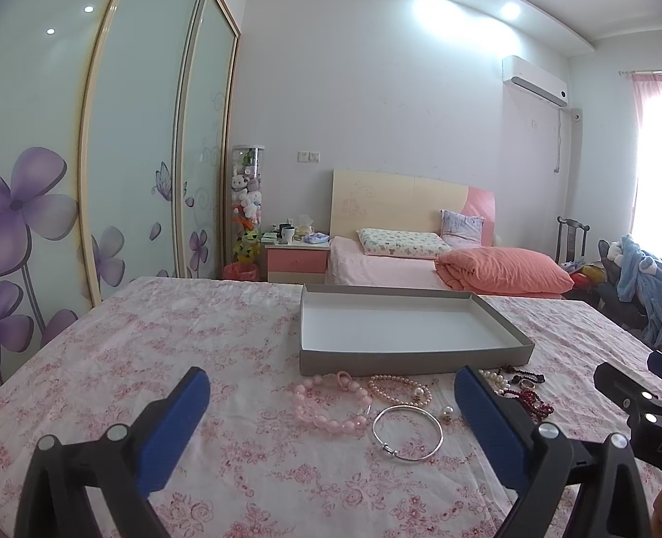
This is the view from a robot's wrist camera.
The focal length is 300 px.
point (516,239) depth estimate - 2.6 m
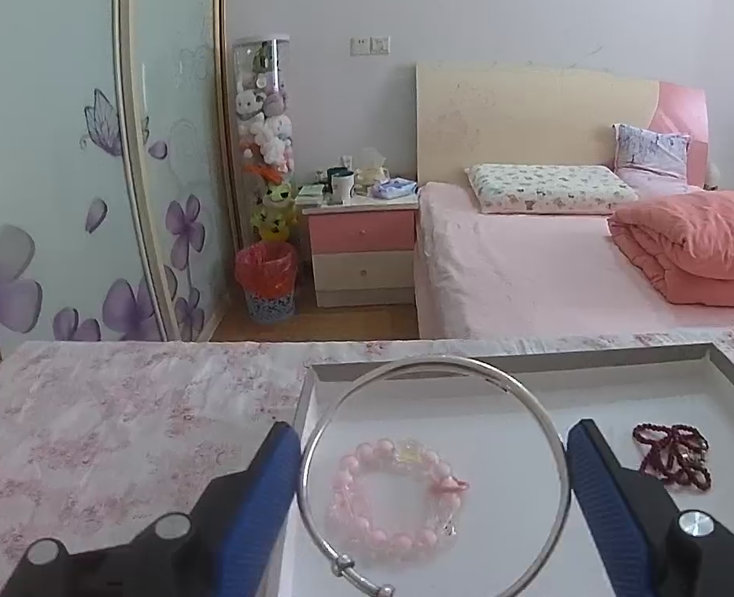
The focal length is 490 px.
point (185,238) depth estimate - 1.7 m
